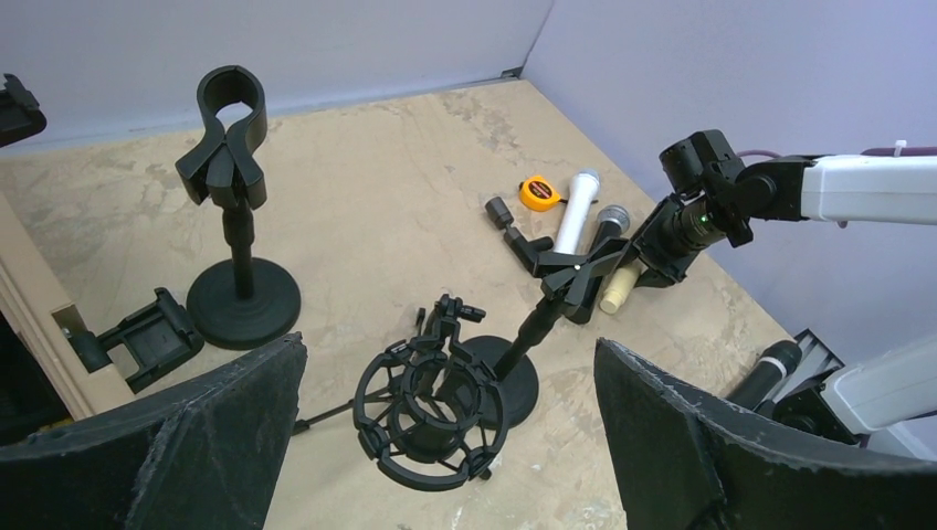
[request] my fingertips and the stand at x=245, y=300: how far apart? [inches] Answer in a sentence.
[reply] Measured at the fingertips, my distance to the stand at x=245, y=300 is 16.1in.
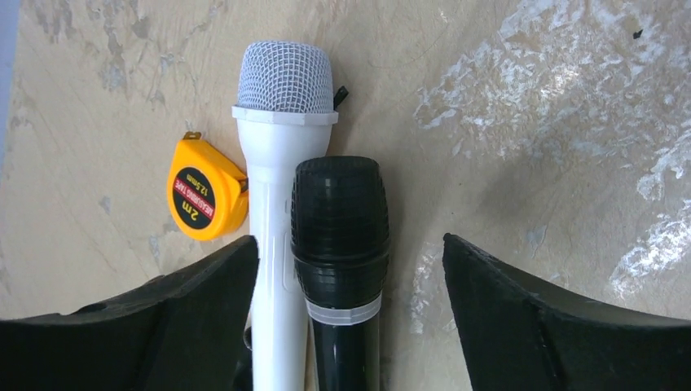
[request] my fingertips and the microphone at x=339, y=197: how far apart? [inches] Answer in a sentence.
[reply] Measured at the fingertips, my distance to the microphone at x=339, y=197 is 1.1in.
